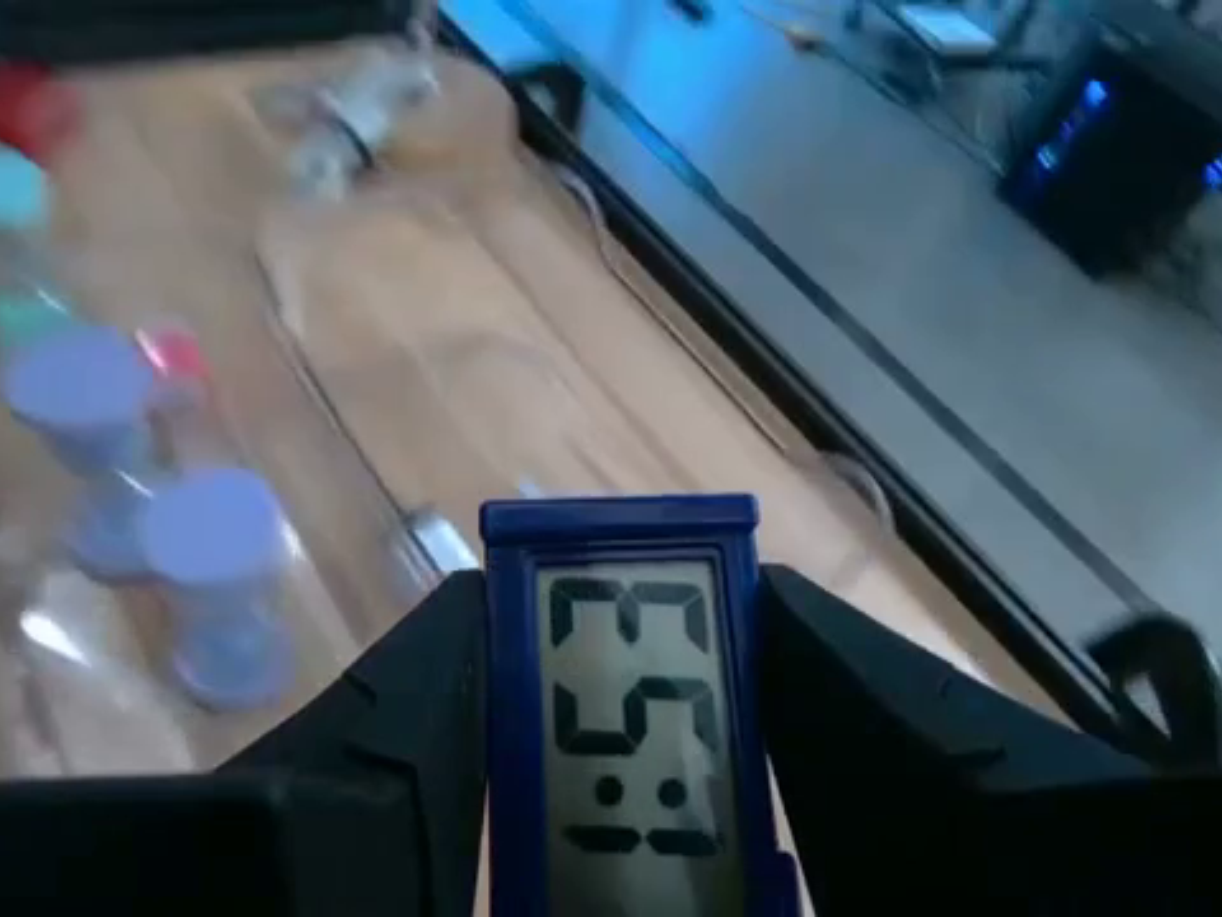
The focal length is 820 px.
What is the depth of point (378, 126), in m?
0.517
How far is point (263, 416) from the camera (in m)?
0.408
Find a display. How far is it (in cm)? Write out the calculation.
Position in the image: (645, 844)
Edges: (546, 743), (729, 734)
Size in pixels = √((729 − 546)² + (743 − 734)²) = 183 px
Actual size ≈ 1.9 cm
Depth = focal length × actual size / size in pixels = 820 × 1.9 / 183 = 8.5 cm
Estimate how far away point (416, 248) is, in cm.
51.6
